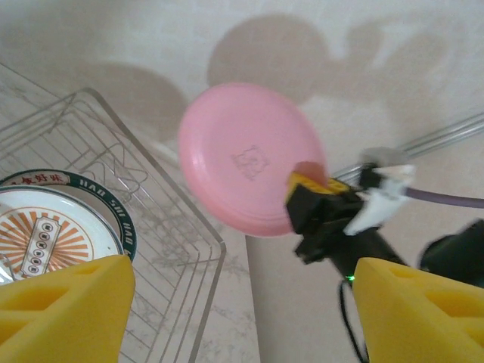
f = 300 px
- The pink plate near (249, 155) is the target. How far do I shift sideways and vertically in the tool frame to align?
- right by 5 millimetres and down by 83 millimetres
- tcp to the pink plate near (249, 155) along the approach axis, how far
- 270 millimetres
